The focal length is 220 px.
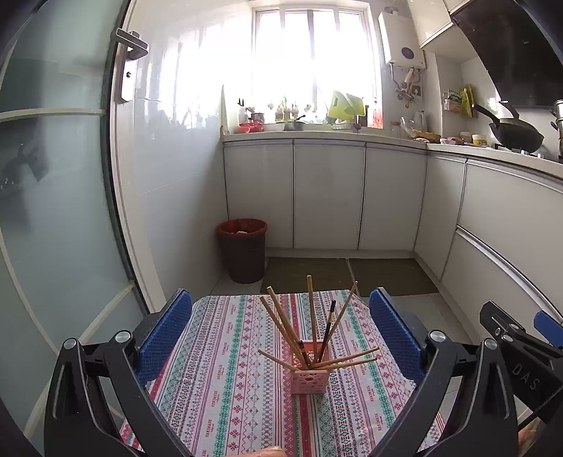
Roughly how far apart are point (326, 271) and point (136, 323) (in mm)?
1041

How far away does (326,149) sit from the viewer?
1115 millimetres

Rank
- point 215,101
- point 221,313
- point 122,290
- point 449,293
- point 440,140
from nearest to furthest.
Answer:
1. point 122,290
2. point 221,313
3. point 449,293
4. point 215,101
5. point 440,140

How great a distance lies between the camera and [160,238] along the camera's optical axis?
654 millimetres

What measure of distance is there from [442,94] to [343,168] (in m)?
1.055

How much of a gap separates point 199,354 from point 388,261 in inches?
49.26

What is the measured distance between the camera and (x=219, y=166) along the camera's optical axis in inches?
44.72

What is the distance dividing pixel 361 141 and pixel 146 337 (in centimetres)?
123.2

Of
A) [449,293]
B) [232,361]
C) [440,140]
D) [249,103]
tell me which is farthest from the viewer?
[249,103]

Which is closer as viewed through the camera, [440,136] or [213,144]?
[213,144]

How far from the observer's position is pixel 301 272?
1244 mm

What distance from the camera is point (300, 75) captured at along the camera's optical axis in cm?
152.4

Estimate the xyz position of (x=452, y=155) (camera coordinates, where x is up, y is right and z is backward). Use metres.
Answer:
(0.358, 0.833, -0.781)

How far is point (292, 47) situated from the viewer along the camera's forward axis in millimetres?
1431

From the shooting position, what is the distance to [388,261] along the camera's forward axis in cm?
131.3

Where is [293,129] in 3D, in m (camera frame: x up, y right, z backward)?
(0.687, 0.084, -1.420)

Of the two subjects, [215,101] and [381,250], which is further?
[381,250]

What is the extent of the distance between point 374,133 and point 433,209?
821 mm

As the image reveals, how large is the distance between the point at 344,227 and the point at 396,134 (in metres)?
0.924

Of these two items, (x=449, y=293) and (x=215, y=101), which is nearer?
(x=449, y=293)

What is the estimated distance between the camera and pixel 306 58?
1.461m

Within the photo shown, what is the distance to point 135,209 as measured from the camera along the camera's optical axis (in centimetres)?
39.8

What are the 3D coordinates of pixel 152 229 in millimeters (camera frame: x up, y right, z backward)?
(-1, -410, -613)
